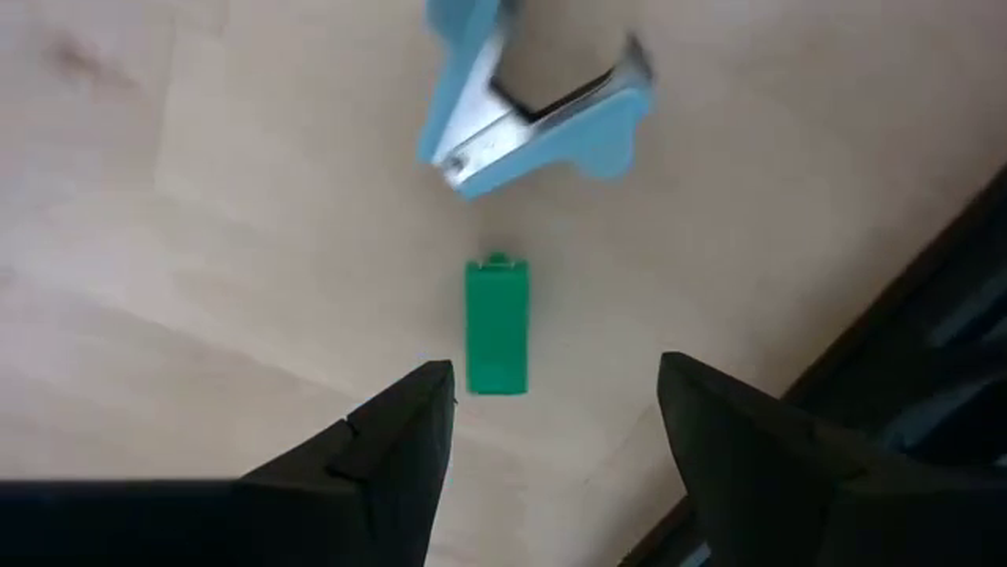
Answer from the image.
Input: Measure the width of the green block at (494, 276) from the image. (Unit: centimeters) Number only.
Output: 1.6
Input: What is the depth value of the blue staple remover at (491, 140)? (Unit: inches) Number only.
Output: 4.6
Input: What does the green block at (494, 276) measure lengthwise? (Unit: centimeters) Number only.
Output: 4.0
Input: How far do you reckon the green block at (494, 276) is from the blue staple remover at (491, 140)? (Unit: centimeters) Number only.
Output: 3.7
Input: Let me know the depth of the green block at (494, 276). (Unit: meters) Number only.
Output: 0.137
